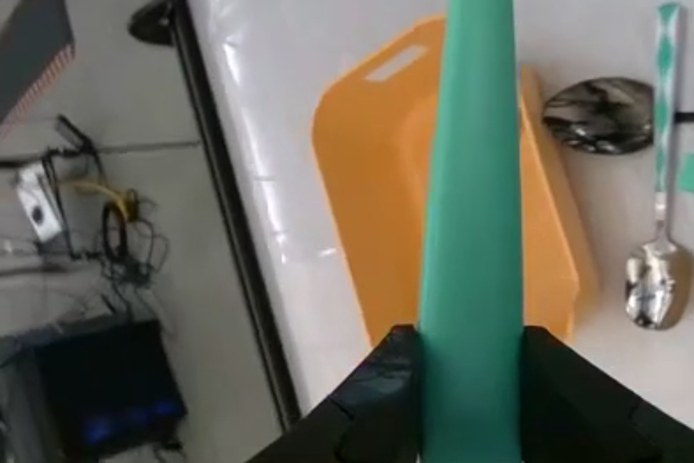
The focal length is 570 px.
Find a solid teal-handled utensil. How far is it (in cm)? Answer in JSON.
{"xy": [469, 324], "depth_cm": 9.8}
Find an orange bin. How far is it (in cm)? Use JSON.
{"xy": [376, 115], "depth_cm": 39.9}
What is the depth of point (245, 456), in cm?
219.2
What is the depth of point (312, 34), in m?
0.480
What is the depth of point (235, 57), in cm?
55.0
